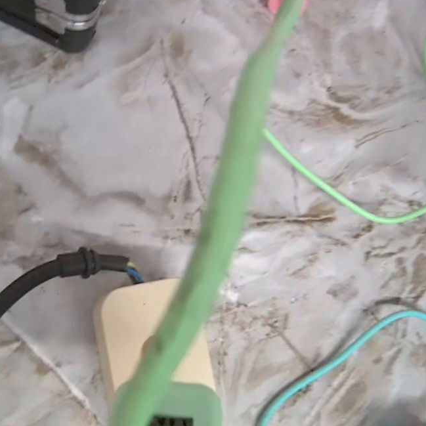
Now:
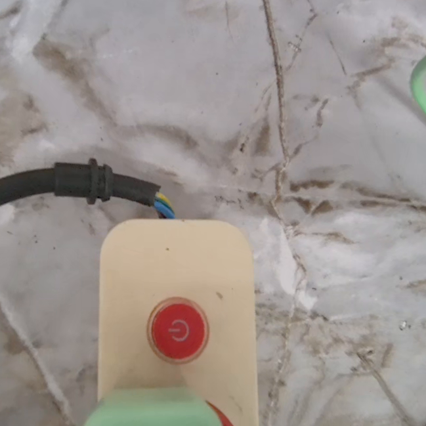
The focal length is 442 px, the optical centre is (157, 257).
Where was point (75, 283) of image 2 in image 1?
[77, 315]
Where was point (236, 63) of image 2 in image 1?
[163, 139]
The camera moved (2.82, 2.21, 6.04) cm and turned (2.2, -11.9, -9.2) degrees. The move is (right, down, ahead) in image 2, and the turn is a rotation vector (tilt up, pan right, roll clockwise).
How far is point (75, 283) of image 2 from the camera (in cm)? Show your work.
In image 1: (77, 315)
Lens distortion: small
Without the rotation = (77, 315) rotated by (-2.2, 11.9, 9.2) degrees = (160, 325)
Disparity in x = 160 - 75 = 85 px
Pixels from centre = 160 - 157 = 3 px
Depth = (focal length × move right - pixels from centre × move ahead) / disparity = (442 × 2.82 - 3 × 6.04) / 85 = (1246.44 - 18.12) / 85 = 1228.32 / 85 = 14.5 cm
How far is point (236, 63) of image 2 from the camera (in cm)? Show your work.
In image 1: (163, 139)
Lens distortion: small, but non-square pixels can throw off triangulation
Estimated depth ≈ 15.6 cm
